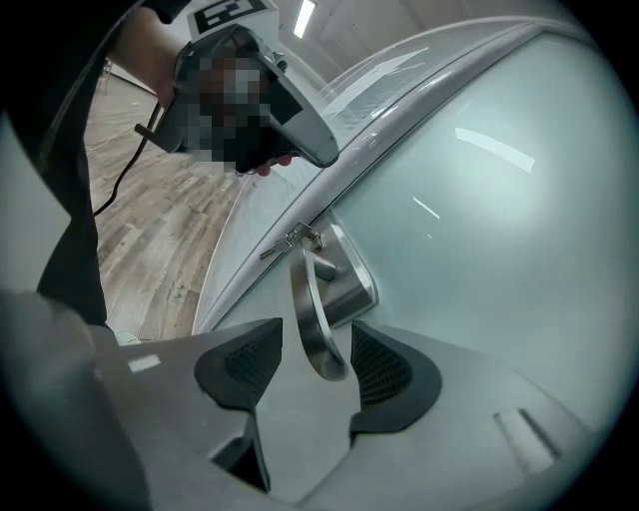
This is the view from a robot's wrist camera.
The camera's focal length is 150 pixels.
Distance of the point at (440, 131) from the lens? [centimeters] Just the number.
14.1

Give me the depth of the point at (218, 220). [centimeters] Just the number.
155.3

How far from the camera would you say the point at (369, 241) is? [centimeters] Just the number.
17.1

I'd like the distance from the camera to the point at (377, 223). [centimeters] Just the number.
17.3

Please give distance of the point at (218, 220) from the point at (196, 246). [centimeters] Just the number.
49.2

